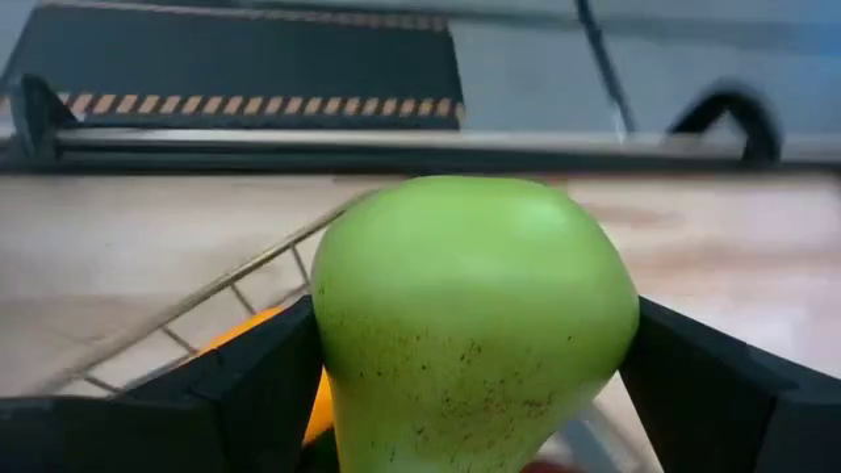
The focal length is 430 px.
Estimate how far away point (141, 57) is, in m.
1.324
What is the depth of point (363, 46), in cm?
153.6
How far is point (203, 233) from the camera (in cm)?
30.7
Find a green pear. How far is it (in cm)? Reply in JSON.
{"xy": [475, 293], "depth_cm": 7.5}
